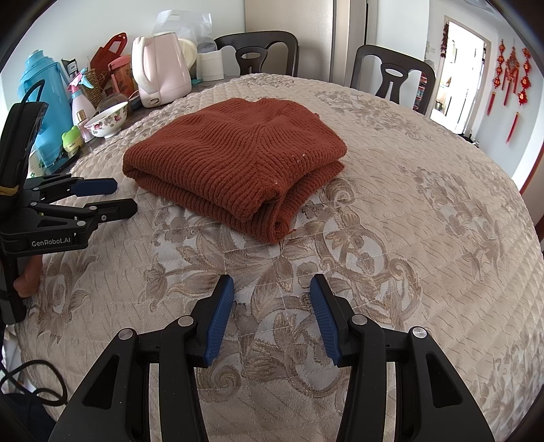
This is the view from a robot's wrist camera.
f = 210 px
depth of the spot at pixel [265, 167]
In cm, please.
It's about 13.0 centimetres away.
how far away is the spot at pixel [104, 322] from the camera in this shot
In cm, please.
Estimated at 10.1 centimetres.
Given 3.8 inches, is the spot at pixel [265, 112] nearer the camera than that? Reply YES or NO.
NO
